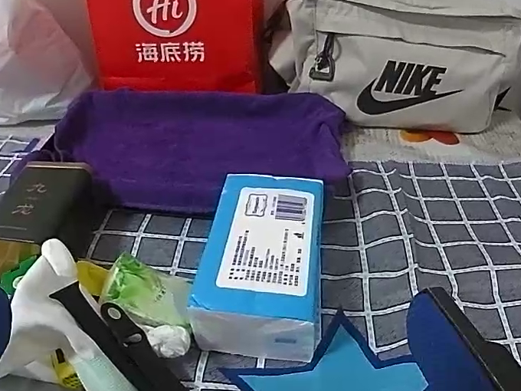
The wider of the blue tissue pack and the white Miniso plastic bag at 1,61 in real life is the white Miniso plastic bag.
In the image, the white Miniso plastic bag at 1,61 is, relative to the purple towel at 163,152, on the left.
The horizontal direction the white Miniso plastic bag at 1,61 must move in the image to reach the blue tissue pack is right.
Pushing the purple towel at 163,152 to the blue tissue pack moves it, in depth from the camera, closer
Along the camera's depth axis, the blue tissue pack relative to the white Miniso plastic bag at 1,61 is closer.
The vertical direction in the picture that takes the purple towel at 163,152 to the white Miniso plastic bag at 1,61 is up.
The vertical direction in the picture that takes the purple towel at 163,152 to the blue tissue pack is down.
